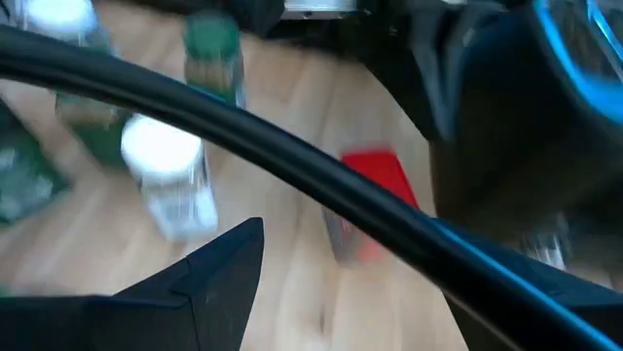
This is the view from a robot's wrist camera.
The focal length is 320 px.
[INFO] the spot at <331, 331> depth value: 244 millimeters.
[INFO] the spot at <351, 326> distance from lens: 248 millimeters.
[INFO] distance the spot at <351, 326> to the spot at <93, 108>: 248 millimeters.
[INFO] foreground pick, the spot at <93, 108> vs the spot at <157, 238>: The spot at <93, 108>.
[INFO] the spot at <61, 276> to the spot at <157, 238> straight line: 69 millimeters.
[INFO] d(the spot at <454, 187>, the spot at <58, 292>): 329 millimeters.
[INFO] depth reading for the spot at <454, 187>: 288 millimeters.
